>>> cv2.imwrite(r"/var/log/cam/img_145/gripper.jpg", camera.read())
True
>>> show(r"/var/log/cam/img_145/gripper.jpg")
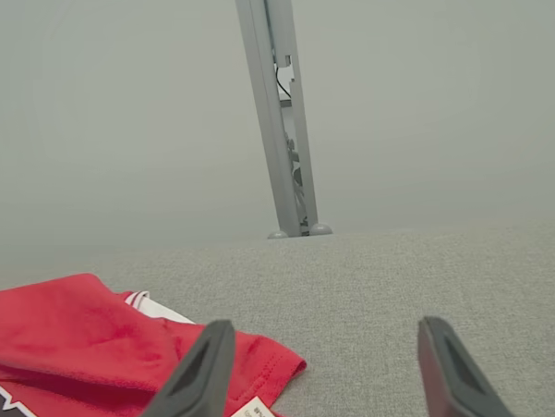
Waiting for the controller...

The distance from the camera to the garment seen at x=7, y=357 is 22.6 cm.
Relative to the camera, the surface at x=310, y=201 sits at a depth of 77.3 cm.
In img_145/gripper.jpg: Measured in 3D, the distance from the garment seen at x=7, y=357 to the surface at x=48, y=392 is 2.7 cm.
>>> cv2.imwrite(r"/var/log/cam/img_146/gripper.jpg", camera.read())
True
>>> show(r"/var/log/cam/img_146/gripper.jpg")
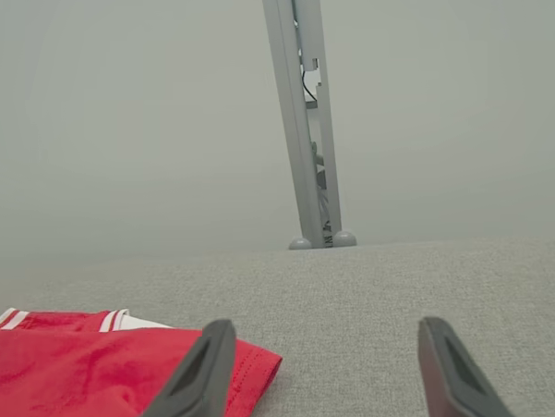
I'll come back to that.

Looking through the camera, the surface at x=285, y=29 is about 65.6 cm away.
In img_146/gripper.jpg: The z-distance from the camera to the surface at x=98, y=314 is 34.2 cm.
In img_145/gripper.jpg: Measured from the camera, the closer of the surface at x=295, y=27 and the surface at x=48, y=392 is the surface at x=48, y=392.
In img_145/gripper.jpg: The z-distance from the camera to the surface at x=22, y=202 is 81.7 cm.
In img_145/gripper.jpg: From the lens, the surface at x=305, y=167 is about 75.3 cm away.
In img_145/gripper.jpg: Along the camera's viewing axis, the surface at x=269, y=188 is 76.1 cm out.
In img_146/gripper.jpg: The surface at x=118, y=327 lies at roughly 32.4 cm from the camera.
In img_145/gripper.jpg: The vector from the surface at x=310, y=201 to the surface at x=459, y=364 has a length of 69.1 cm.
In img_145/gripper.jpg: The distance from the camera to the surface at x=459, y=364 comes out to 8.3 cm.
